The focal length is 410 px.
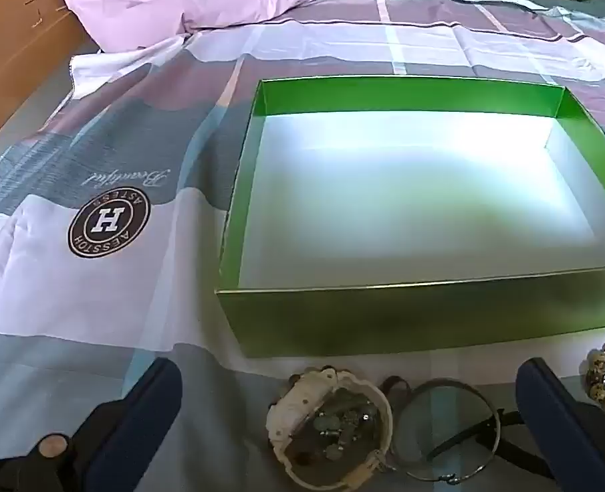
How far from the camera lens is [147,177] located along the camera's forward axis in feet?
1.172

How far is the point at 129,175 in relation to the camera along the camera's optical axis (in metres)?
0.362

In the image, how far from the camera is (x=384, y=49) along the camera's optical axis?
1.640 feet

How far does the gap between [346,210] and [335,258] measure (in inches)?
1.79

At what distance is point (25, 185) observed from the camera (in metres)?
0.344

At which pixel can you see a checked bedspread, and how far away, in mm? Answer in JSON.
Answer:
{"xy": [13, 288], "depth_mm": 284}

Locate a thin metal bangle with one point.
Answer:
(448, 438)

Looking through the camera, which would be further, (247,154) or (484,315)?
(247,154)

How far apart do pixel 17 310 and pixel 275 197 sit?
0.767ft

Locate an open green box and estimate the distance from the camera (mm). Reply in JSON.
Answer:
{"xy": [441, 318], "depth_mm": 199}

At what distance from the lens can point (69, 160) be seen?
0.358 metres

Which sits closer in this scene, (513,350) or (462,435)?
(462,435)

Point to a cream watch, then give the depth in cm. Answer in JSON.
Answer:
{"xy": [331, 432], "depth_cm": 20.1}

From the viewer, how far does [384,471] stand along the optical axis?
0.617ft

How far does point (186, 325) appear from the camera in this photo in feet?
0.760

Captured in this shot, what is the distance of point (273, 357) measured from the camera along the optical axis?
23.5 cm

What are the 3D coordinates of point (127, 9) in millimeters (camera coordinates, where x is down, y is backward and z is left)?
(-323, -466, 252)

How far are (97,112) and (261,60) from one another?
0.709 feet

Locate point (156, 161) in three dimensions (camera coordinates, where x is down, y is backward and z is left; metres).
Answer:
(-0.080, -0.371, 0.141)

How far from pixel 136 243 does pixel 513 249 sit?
0.940 ft

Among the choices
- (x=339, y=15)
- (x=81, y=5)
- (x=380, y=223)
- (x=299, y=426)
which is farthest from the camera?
(x=339, y=15)
